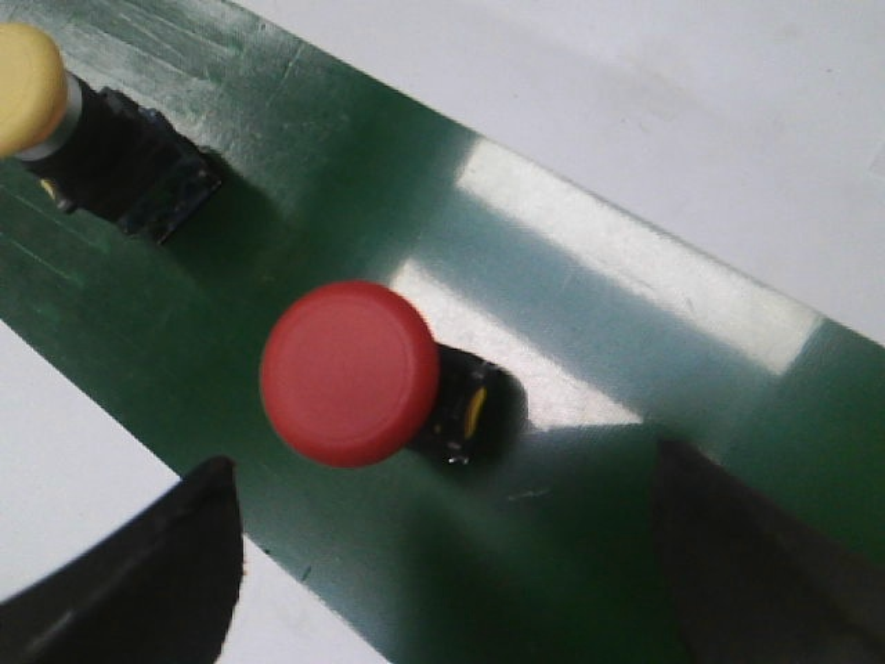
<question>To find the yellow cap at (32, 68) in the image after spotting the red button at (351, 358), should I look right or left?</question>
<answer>left</answer>
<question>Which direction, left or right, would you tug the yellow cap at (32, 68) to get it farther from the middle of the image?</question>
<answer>left</answer>
